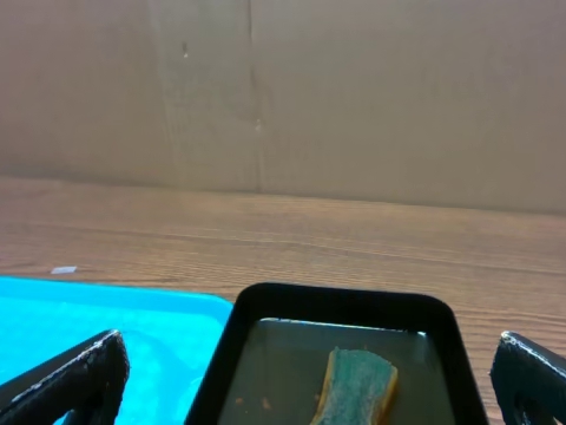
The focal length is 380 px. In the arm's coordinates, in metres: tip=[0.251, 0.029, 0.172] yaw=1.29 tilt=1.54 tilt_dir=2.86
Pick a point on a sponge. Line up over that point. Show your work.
Sponge: pixel (362, 376)
Spot straight below the gripper: below the picture
Offset right in the picture ≈ 0.040 m
Offset up in the picture ≈ 0.120 m
Picture right, in the arm's axes = (cos(yaw), sin(yaw)) = (cos(1.29), sin(1.29)) = (0.277, 0.961)
Picture up, in the arm's axes = (-sin(yaw), cos(yaw)) = (-0.961, 0.277)
Move = offset right · picture right + offset up · picture up = 0.040 · (0.277, 0.961) + 0.120 · (-0.961, 0.277) = (-0.104, 0.072) m
New position = tip + move = (0.251, 0.029) + (-0.104, 0.072) = (0.147, 0.101) m
Length of the move = √((-0.104)² + 0.072²) = 0.126 m
Lined up already (within 0.02 m)? 0.126 ≥ 0.02, so no
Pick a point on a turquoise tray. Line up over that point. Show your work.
Turquoise tray: pixel (11, 320)
Spot straight below the gripper: below the picture
Offset right in the picture ≈ -0.286 m
Offset up in the picture ≈ 0.212 m
Picture right, in the arm's axes = (cos(yaw), sin(yaw)) = (cos(1.29), sin(1.29)) = (0.277, 0.961)
Picture up, in the arm's axes = (-sin(yaw), cos(yaw)) = (-0.961, 0.277)
Move = offset right · picture right + offset up · picture up = -0.286 · (0.277, 0.961) + 0.212 · (-0.961, 0.277) = (-0.283, -0.216) m
New position = tip + move = (0.251, 0.029) + (-0.283, -0.216) = (-0.032, -0.187) m
Length of the move = √((-0.283)² + (-0.216)²) = 0.356 m
Lined up already (within 0.02 m)? 0.356 ≥ 0.02, so no
